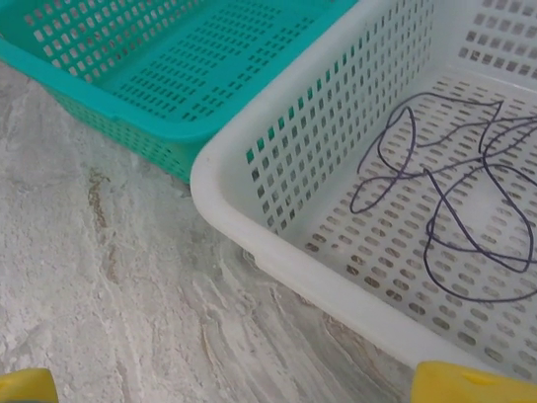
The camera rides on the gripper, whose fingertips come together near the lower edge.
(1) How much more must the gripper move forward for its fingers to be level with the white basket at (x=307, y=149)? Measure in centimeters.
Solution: 19.2 cm or so.
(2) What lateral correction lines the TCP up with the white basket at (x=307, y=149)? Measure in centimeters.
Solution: I'd say 5.3 cm to the right.
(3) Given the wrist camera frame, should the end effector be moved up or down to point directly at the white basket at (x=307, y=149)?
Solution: Shift up.
